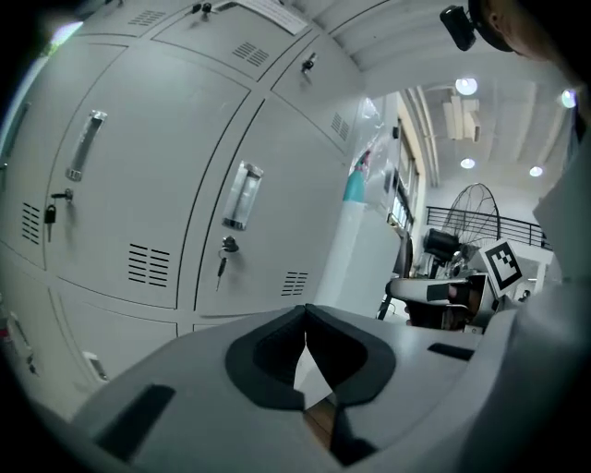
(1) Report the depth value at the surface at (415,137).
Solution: Around 2.744 meters
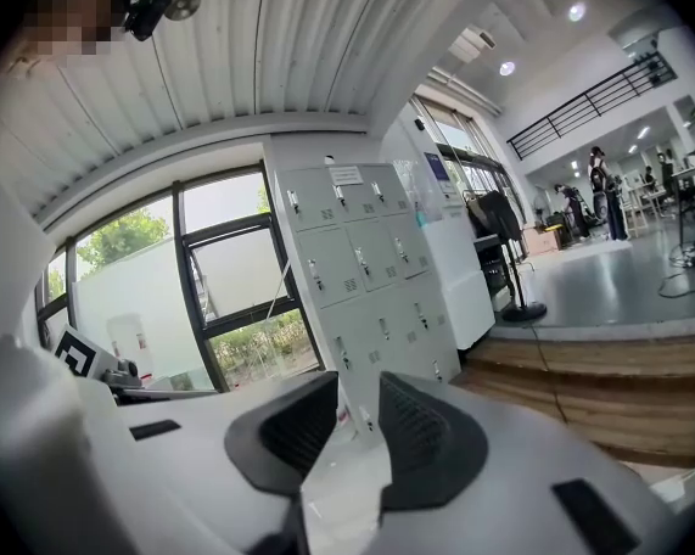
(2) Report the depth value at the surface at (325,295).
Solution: Around 0.998 meters
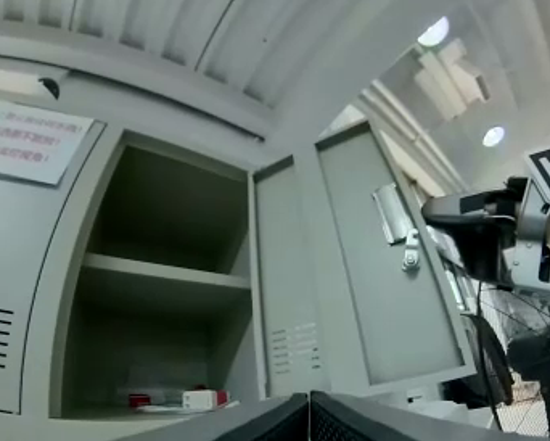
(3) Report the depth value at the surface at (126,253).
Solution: Around 0.598 meters
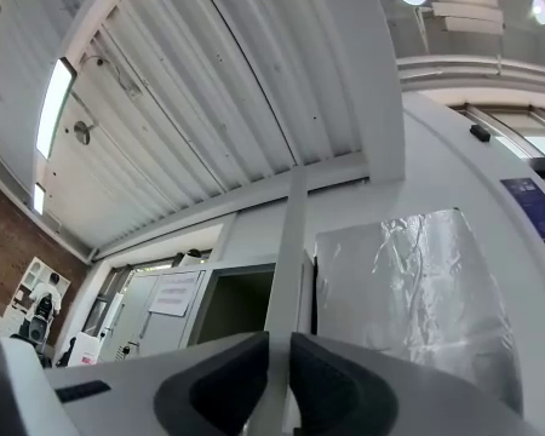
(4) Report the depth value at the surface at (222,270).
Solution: Around 0.518 meters
